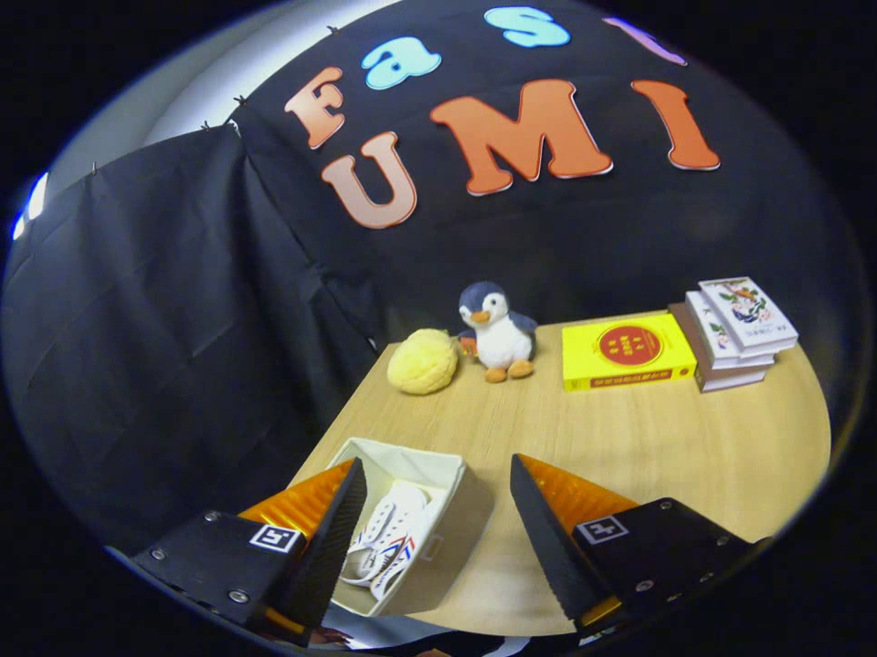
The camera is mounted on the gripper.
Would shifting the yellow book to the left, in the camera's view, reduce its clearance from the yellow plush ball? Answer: yes
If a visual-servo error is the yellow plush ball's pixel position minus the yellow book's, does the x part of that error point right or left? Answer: left
